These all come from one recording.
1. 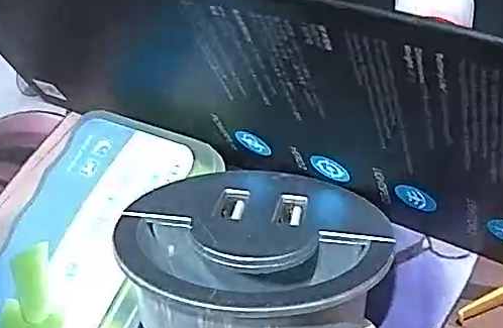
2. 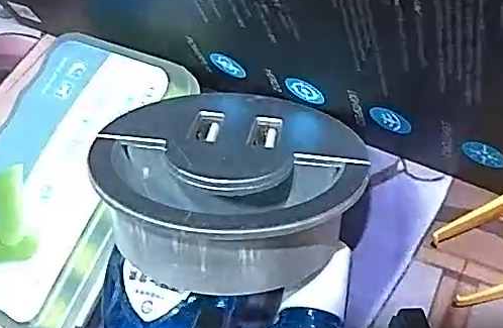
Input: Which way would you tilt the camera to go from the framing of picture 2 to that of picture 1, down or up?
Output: up
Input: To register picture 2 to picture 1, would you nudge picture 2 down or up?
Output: down
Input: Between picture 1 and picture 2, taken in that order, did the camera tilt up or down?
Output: down
